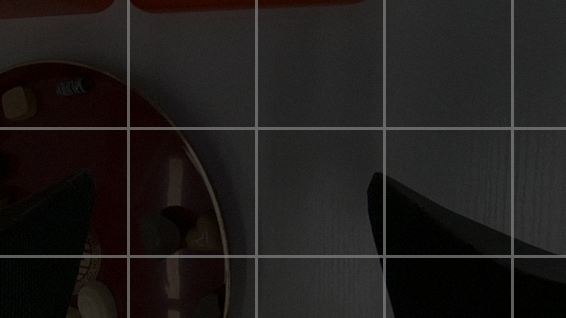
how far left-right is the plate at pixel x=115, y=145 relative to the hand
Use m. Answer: 0.091 left
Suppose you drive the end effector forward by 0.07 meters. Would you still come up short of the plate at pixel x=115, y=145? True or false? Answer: True
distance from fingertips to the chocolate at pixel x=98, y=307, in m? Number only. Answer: 0.240
